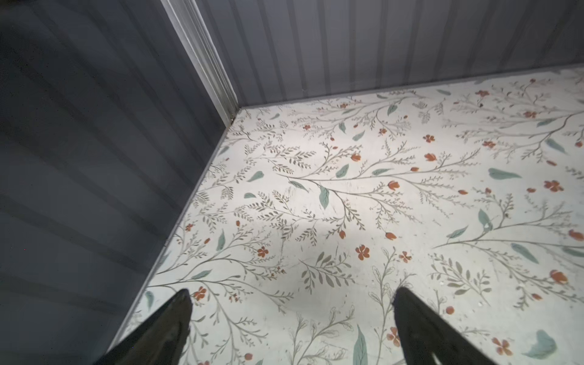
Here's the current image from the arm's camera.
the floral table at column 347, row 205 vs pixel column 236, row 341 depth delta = 6.7 centimeters.
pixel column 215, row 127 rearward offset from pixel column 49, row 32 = 29.3 centimeters.
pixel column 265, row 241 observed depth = 28.3 centimeters.
